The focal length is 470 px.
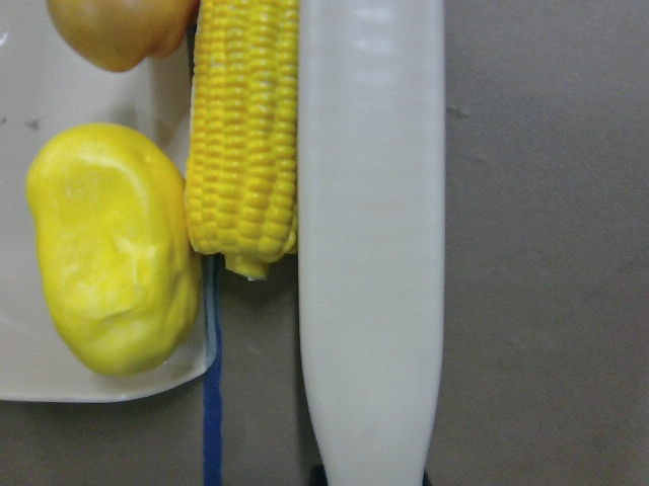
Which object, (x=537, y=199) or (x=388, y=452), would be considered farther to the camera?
(x=537, y=199)

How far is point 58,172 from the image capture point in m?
0.163

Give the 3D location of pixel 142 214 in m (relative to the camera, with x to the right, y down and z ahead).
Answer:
(-0.064, -0.010, 0.163)

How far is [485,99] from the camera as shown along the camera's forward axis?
0.183 metres

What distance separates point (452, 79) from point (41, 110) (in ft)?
0.644

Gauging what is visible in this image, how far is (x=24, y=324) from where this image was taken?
241mm

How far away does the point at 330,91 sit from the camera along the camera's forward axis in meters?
0.121

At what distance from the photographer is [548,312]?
0.183 metres

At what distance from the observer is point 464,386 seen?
191 mm

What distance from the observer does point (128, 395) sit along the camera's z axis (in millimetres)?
226

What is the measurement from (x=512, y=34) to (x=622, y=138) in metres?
0.056

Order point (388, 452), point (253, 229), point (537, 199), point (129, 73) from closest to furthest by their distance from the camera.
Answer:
point (388, 452)
point (253, 229)
point (537, 199)
point (129, 73)

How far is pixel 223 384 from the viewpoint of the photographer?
0.218 meters

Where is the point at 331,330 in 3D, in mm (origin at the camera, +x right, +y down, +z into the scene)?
(1, 23, 120)

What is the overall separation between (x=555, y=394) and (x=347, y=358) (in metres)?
0.110

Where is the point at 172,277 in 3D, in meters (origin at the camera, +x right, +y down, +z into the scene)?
(-0.055, 0.013, 0.168)

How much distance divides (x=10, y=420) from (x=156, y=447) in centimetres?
8.9

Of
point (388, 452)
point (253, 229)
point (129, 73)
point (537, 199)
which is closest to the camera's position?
point (388, 452)

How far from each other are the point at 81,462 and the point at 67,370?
5.0cm

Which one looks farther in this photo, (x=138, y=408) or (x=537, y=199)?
(x=138, y=408)

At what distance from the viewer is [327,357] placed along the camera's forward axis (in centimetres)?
12.0

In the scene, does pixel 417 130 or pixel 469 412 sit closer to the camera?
pixel 417 130

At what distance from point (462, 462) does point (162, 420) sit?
14.0 centimetres
